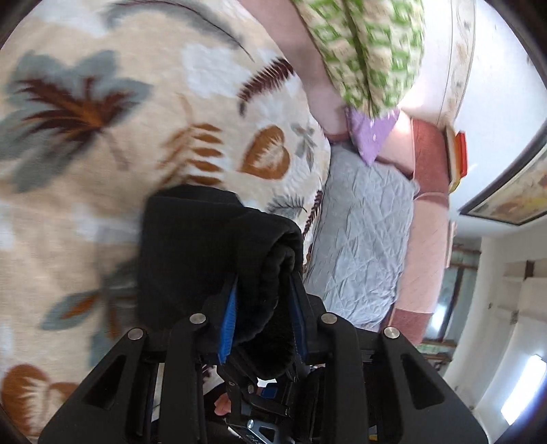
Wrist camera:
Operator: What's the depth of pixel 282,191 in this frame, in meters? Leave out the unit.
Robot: 0.43
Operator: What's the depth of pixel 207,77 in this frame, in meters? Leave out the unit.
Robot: 0.21
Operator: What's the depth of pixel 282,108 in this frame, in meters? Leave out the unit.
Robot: 0.39
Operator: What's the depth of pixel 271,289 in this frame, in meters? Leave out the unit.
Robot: 0.11
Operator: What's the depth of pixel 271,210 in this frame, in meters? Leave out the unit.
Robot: 0.41
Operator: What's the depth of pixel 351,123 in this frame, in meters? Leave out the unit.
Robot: 0.52
